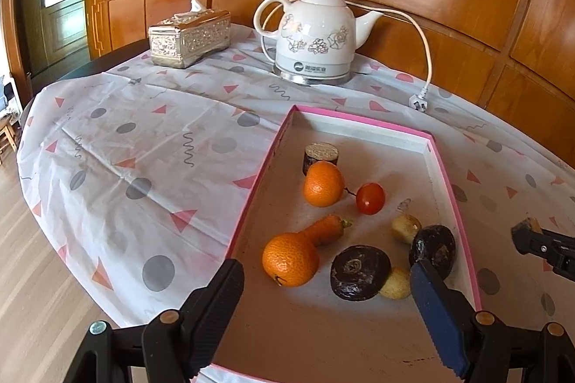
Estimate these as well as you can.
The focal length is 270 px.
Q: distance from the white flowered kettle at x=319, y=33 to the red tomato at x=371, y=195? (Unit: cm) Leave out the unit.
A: 31.1
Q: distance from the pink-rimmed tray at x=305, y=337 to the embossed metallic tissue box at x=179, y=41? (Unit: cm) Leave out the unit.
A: 54.3
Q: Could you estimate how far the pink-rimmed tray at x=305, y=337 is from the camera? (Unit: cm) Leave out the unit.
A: 16.4
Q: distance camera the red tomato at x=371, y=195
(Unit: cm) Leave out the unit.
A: 23.9
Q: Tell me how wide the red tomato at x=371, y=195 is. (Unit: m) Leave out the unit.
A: 0.027
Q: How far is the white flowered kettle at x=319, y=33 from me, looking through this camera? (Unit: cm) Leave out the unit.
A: 39.4
